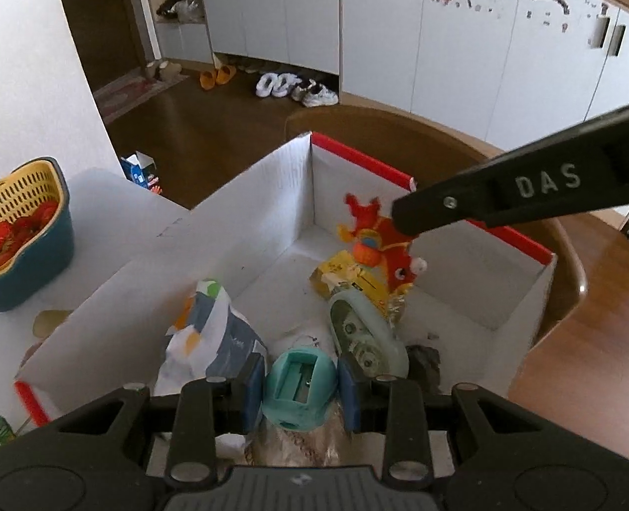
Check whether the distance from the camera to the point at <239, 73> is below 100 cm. no
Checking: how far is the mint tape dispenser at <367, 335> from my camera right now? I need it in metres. Depth: 0.253 m.
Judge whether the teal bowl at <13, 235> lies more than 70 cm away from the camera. no
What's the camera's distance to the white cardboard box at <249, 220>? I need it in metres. I'd say 0.287 m.
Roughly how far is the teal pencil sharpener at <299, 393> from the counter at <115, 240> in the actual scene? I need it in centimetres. 33.5 cm
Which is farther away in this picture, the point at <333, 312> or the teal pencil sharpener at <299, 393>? The point at <333, 312> is the more distant one.
